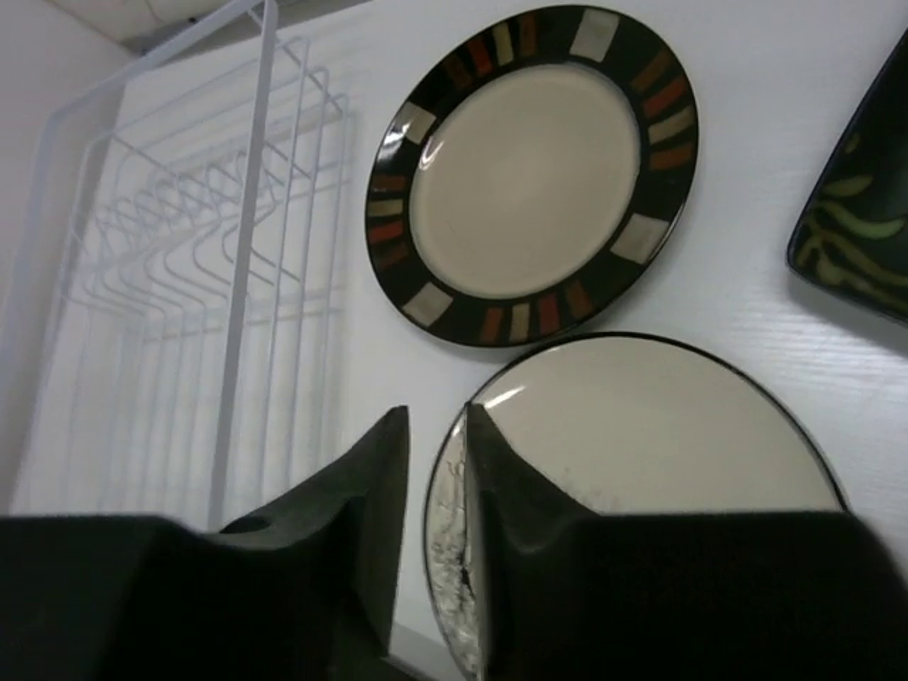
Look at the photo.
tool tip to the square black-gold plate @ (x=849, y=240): 212 mm
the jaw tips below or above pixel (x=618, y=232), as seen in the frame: below
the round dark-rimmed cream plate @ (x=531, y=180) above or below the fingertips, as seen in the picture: above
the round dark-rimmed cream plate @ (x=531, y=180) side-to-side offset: 54 mm to the right
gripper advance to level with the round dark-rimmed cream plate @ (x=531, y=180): 228 mm
